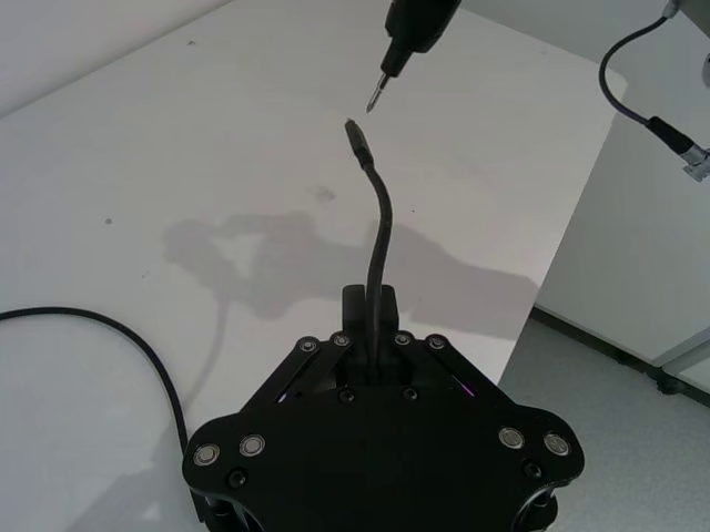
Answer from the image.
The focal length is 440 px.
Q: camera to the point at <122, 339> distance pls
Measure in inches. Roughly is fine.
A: Looks like 12 in.
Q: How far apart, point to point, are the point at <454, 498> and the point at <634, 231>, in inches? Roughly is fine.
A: Somewhere around 39 in.
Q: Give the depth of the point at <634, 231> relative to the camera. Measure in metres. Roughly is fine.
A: Around 0.90 m.
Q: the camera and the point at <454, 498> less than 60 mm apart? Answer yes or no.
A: no
